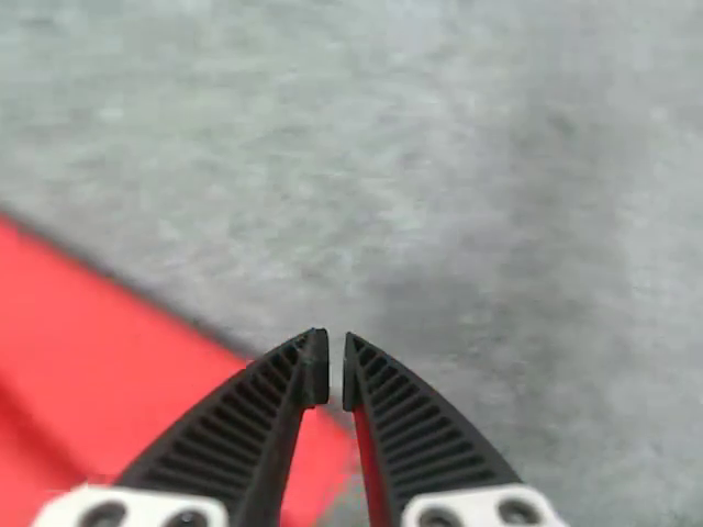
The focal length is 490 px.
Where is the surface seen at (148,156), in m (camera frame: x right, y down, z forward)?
(-0.069, -0.035, 0.161)

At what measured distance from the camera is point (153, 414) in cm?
16.8

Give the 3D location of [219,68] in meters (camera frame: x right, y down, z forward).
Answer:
(-0.048, -0.065, 0.165)

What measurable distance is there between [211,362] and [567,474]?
15.4 centimetres

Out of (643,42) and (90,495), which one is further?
(643,42)

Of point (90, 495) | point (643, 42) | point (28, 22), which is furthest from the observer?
point (643, 42)

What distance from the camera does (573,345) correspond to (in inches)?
8.10

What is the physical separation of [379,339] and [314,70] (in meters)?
0.099

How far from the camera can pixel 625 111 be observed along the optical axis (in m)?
0.205

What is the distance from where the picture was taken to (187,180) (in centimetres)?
16.5

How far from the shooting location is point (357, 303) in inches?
7.18

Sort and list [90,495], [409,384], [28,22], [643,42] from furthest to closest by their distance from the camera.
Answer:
[643,42], [28,22], [409,384], [90,495]

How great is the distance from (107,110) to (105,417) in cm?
10.0

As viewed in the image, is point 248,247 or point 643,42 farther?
point 643,42

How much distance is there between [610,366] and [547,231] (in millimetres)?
65

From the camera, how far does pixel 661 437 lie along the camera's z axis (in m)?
0.222

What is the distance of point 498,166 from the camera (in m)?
0.192

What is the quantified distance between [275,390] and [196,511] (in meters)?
0.037

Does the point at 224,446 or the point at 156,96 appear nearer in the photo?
the point at 224,446

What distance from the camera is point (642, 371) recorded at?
0.215m

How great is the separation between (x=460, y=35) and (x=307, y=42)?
0.058 metres

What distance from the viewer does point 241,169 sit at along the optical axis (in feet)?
0.553

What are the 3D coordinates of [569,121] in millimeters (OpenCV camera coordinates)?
(83, -57, 198)
